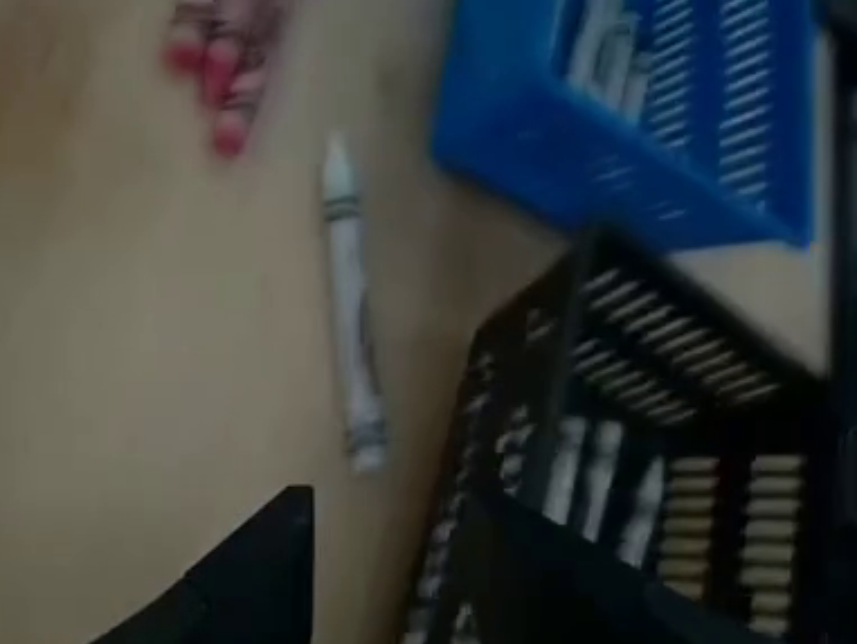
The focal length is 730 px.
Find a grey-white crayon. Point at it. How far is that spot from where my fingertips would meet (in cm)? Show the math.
Where the fingertips would meet: at (395, 523), depth ≈ 11.0 cm
Grey-white crayon: at (365, 437), depth ≈ 18.8 cm
Ahead = object depth − fingertip depth = 18.8 − 11.0 = 7.8 cm
Right of the fingertips ≈ -0.1 cm
Down from the fingertips ≈ -0.8 cm
Distance = √(ahead² + right² + down²) = √(7.8² + (-0.1)² + (-0.8)²) = 7.8 cm
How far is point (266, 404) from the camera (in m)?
0.182
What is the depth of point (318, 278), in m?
0.194
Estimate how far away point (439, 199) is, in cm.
21.9
